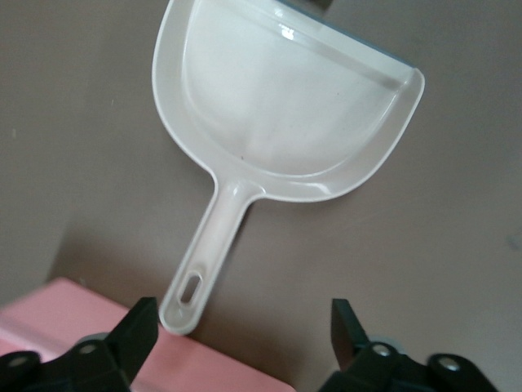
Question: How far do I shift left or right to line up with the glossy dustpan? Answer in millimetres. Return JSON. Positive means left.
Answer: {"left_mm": -36}

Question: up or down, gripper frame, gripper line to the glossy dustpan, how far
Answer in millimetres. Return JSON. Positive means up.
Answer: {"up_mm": 135}

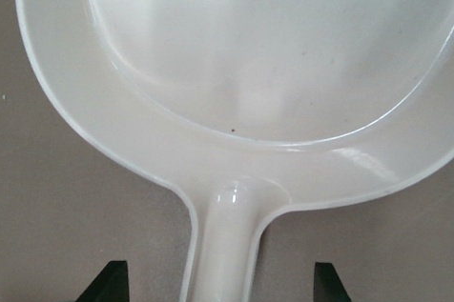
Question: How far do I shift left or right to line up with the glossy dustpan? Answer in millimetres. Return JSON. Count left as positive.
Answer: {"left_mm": -26}

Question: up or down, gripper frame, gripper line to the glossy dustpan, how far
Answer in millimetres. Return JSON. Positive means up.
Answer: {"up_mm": 103}

